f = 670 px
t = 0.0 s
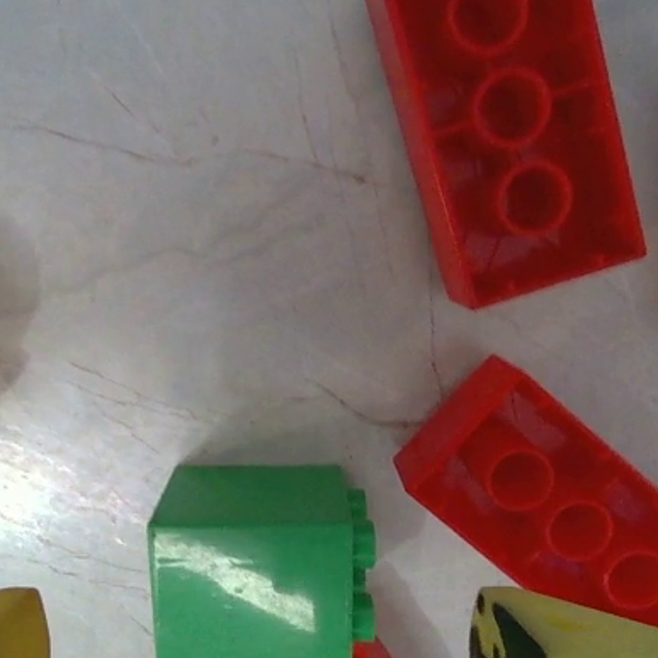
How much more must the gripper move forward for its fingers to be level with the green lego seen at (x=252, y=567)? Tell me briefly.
2.8 cm in the pointing direction.

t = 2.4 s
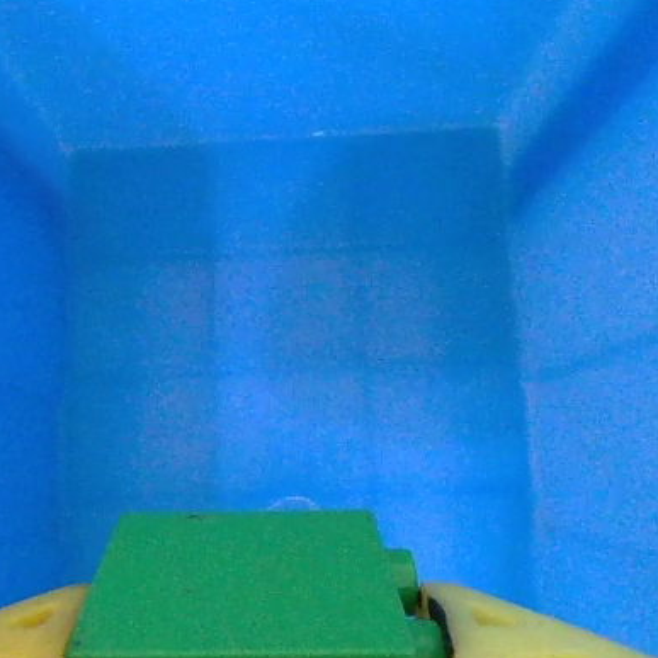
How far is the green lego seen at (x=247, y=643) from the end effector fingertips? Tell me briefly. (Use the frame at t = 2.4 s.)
Roughly 2.2 cm.

